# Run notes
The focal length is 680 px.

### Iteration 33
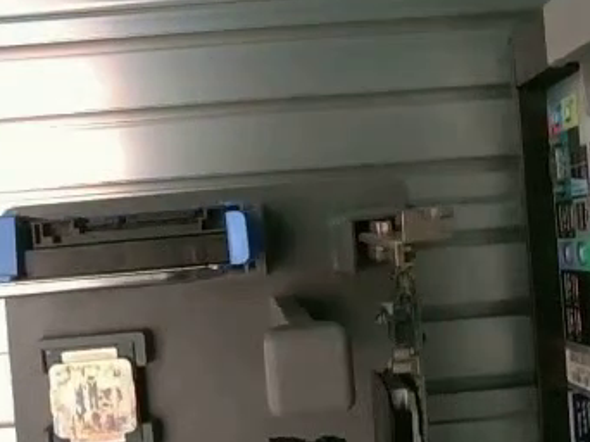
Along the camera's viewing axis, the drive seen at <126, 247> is 8 in out.

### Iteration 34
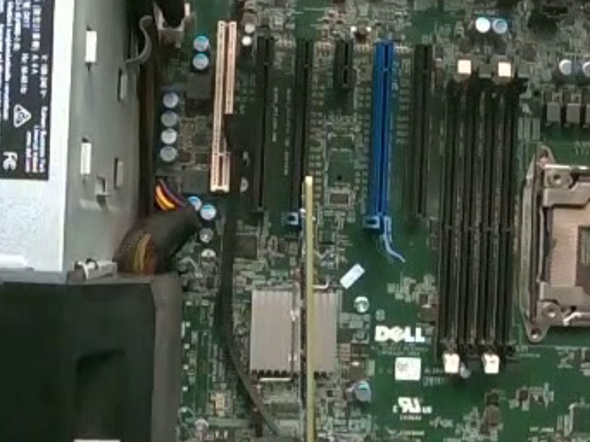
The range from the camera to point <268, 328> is 14 in.
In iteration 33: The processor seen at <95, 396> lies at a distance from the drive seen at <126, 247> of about 6 in.
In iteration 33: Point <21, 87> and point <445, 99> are 9 in apart.

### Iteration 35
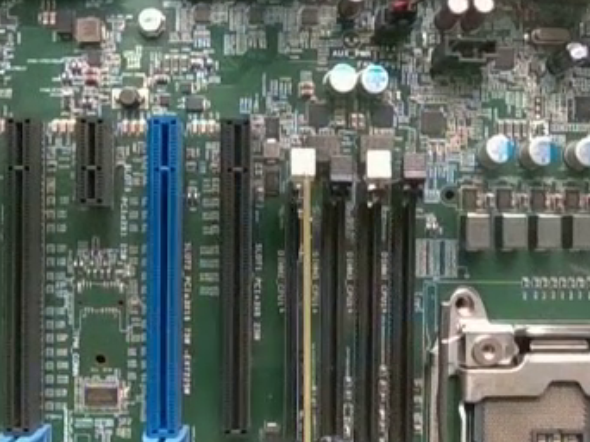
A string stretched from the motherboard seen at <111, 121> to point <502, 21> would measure 5 in.
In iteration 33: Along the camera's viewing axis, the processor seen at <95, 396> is 13 in out.
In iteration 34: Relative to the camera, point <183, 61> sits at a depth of 14 in.
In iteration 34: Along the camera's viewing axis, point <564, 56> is 15 in out.
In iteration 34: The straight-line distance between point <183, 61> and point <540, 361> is 10 in.
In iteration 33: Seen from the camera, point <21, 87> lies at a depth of 14 in.
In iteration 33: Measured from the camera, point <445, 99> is 15 in away.
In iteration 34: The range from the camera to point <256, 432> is 14 in.
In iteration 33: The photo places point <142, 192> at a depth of 14 in.
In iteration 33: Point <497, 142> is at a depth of 15 in.
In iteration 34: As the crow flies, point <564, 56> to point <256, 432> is 10 in.
